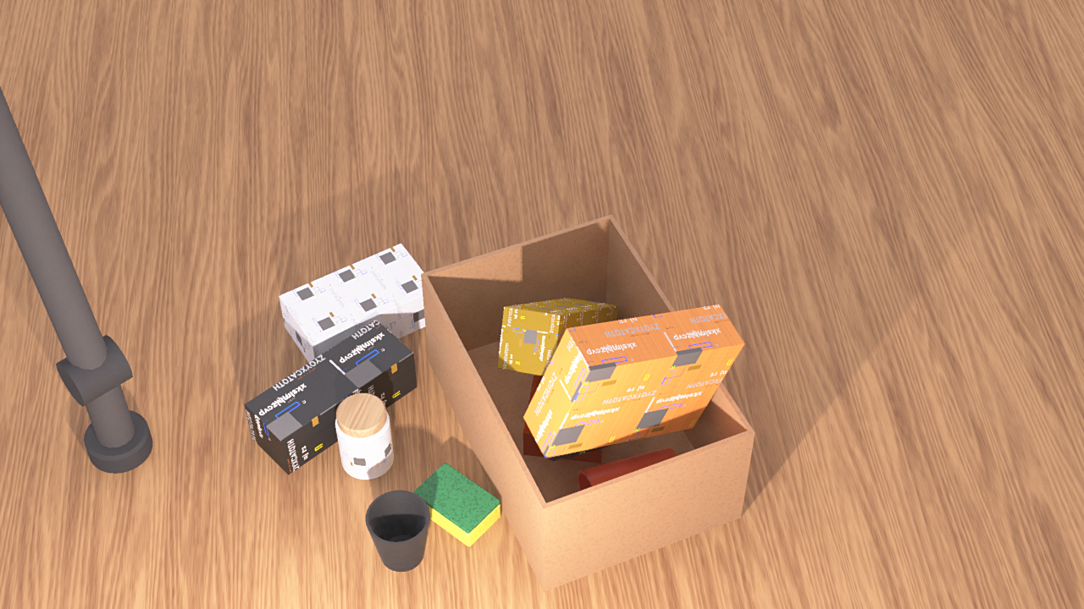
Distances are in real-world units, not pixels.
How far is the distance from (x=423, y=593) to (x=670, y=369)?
0.397 meters

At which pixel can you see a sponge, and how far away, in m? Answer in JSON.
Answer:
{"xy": [459, 504], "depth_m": 1.859}

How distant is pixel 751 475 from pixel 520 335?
34.3 centimetres

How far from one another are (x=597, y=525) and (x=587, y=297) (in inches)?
16.22

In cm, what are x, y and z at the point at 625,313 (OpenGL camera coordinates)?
(10.9, -1.2, -204.4)

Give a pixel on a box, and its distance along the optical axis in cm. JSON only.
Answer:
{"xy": [544, 330], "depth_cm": 183.8}

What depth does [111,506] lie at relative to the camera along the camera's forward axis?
6.233ft

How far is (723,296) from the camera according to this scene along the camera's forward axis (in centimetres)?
212.6

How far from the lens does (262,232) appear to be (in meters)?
2.210

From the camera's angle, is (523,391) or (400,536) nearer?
(400,536)

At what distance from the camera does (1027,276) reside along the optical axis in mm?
2150

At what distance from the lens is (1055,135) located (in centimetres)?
234.1

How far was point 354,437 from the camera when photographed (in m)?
1.863

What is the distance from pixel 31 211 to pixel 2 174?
0.180 feet

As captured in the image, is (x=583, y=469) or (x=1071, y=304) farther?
(x=1071, y=304)

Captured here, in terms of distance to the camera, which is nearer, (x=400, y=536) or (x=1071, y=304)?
(x=400, y=536)

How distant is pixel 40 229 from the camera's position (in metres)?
1.683

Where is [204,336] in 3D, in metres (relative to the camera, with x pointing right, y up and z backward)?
(-0.450, -0.042, -2.081)

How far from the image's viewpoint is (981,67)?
2448 millimetres
